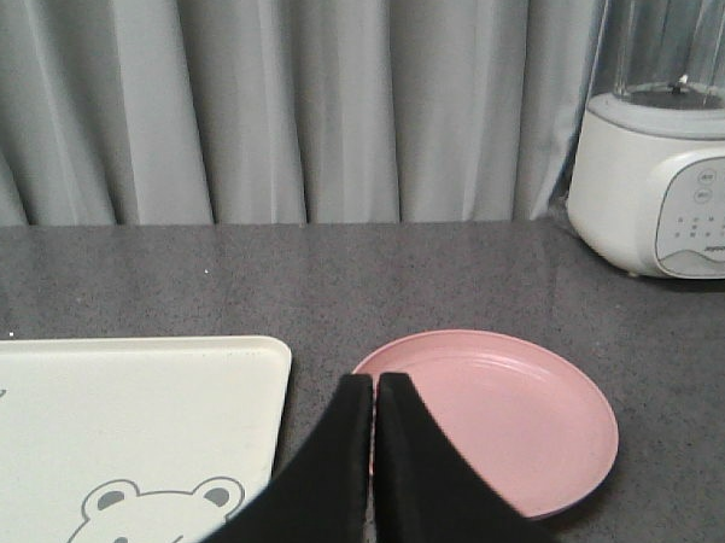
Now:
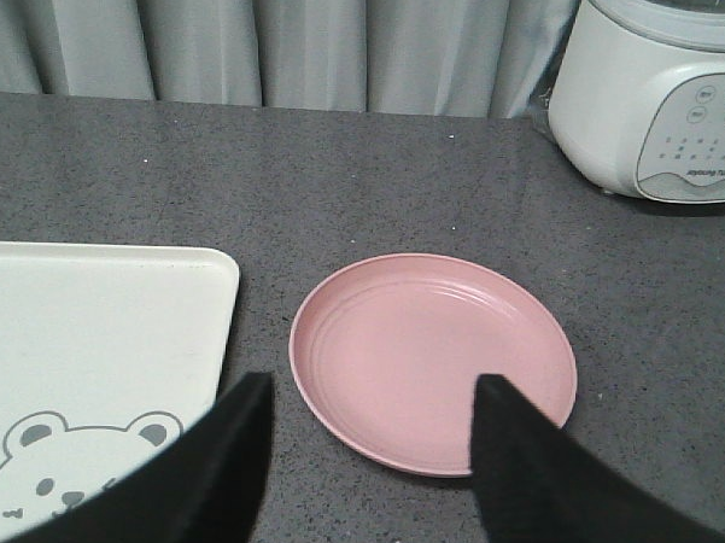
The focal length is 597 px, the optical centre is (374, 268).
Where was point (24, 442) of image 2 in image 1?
[100, 506]
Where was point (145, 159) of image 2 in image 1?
[205, 270]
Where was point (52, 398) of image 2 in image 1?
[124, 468]
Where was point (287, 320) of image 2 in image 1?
hidden
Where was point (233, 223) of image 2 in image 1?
[284, 317]
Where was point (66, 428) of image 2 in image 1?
[138, 494]
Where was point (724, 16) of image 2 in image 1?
[713, 112]
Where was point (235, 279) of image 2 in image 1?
[288, 361]
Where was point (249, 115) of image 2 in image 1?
[295, 230]
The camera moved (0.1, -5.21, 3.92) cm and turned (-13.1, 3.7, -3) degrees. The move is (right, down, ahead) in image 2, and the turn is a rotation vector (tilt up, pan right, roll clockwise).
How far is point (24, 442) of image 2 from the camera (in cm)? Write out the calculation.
In image 1: (100, 506)
Lens distortion: small
Without the rotation = (100, 506) rotated by (13.1, -3.7, 3) degrees = (61, 349)
Shift in y = 349 - 442 = -93 px
Pixels from centre = 349 - 268 = 81 px
Depth = (focal length * move down - pixels from centre * move ahead) / shift = (597 * (-5.21) - 81 * 3.92) / (-93) = (-3110.37 - 317.52) / (-93) = -3427.89 / (-93) = 36.9 cm
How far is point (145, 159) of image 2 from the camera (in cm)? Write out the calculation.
In image 1: (205, 270)
Lens distortion: small
Without the rotation = (205, 270) rotated by (13.1, -3.7, 3) degrees = (161, 119)
Shift in y = 119 - 159 = -40 px
Pixels from centre = 119 - 268 = -149 px
Depth = (focal length * move down - pixels from centre * move ahead) / shift = (597 * (-5.21) - (-149) * 3.92) / (-40) = (-3110.37 - (-584.08)) / (-40) = -2526.29 / (-40) = 63.2 cm
